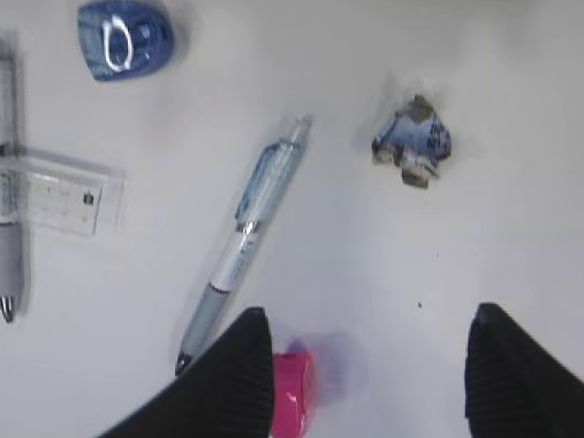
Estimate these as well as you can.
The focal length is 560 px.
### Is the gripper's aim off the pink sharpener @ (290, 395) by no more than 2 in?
Nope.

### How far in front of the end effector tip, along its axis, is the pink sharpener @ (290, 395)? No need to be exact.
About 11 cm.

